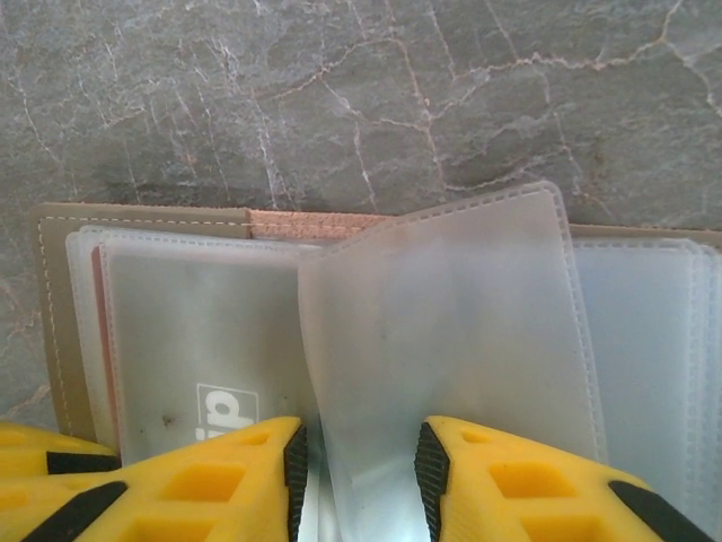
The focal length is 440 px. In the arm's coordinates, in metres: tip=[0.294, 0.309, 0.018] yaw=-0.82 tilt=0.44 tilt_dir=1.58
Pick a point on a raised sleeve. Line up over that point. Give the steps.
Raised sleeve: at (451, 329)
Spot straight below the gripper: (367, 433)
Gap right in the picture ≈ 0.018 m
Gap up in the picture ≈ 0.025 m
Picture right, in the arm's axes = (cos(yaw), sin(yaw)) = (cos(-0.82), sin(-0.82)) = (0.682, -0.731)
Picture up, in the arm's axes = (-sin(yaw), cos(yaw)) = (0.731, 0.682)
Move = gap right × picture right + gap up × picture up = 0.018 × (0.682, -0.731) + 0.025 × (0.731, 0.682) = (0.031, 0.004) m
New position = tip + move = (0.294, 0.309) + (0.031, 0.004) = (0.325, 0.313) m
Length of the move = √(0.031² + 0.004²) = 0.031 m
Lined up already (within 0.02 m)? 0.031 ≥ 0.02, so no
